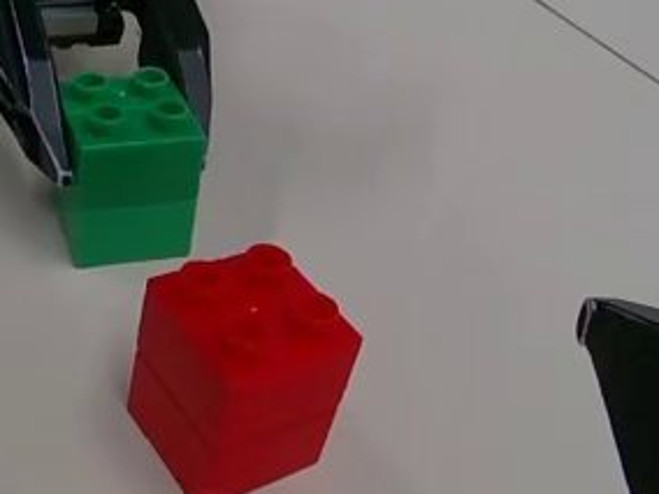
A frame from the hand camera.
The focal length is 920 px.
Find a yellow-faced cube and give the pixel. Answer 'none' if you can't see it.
none
